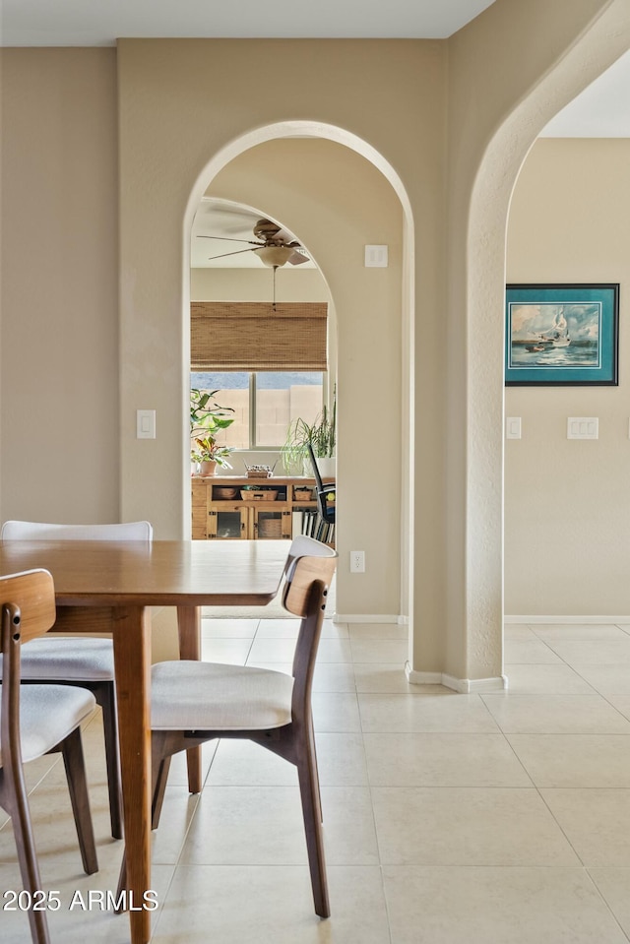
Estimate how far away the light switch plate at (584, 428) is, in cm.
430.5
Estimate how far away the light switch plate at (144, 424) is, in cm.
316.6
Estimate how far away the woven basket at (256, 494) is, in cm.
733.6
